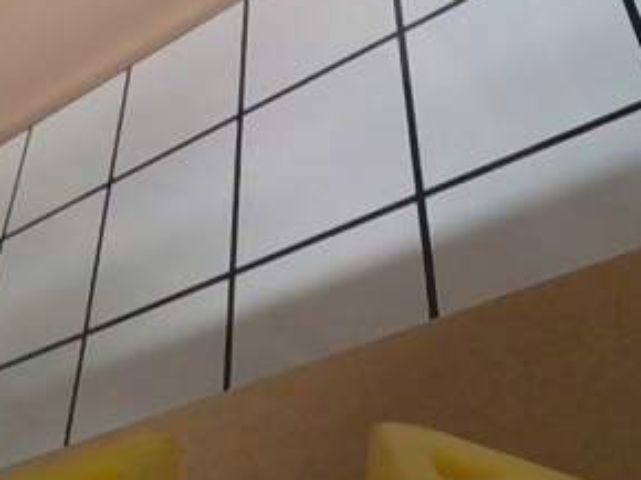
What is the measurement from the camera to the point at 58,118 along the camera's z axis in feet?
1.955

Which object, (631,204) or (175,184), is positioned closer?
(631,204)

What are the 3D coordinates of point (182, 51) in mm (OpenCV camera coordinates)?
(-87, -118, 536)

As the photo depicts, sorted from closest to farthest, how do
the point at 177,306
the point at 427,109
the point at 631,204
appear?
the point at 631,204, the point at 427,109, the point at 177,306

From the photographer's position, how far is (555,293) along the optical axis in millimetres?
113

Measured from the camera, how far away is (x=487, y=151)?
0.353 meters

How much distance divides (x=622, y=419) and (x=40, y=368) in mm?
414

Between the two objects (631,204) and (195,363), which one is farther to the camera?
(195,363)

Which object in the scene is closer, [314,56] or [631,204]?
[631,204]

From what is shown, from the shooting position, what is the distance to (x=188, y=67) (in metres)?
0.521

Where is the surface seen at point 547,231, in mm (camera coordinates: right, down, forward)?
(80, -4, 319)

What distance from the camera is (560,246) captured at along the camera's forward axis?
313 millimetres

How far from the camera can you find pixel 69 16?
0.575 metres

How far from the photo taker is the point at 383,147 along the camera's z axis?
0.389 meters

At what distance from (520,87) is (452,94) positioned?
0.106ft

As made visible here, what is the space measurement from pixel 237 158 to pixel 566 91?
6.87 inches

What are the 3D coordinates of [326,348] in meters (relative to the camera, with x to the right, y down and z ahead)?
(0.002, 0.042, 0.354)

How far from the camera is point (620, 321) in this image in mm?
104

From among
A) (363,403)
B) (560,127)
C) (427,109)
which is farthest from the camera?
(427,109)

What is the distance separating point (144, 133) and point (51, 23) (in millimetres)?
133

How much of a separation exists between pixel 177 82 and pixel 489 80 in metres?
0.221

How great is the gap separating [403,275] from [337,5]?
181mm

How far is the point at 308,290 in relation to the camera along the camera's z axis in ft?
1.228
